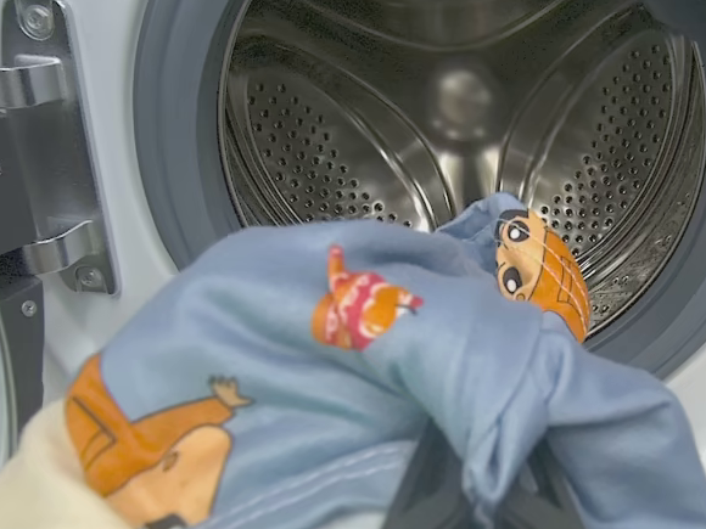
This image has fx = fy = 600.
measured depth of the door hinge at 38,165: 29 centimetres
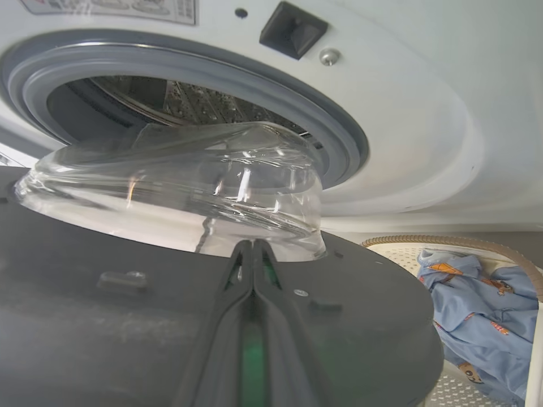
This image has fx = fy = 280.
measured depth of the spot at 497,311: 35 centimetres
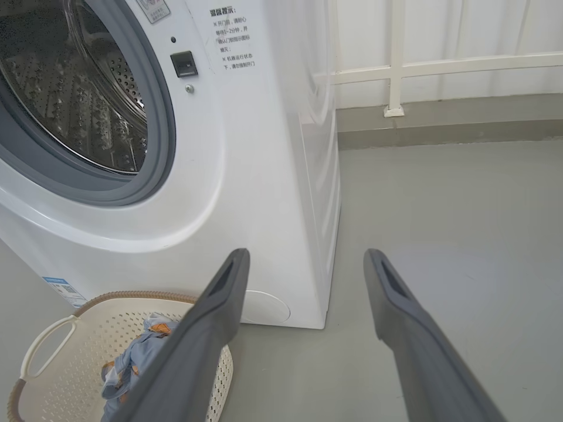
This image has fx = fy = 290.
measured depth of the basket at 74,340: 48 centimetres
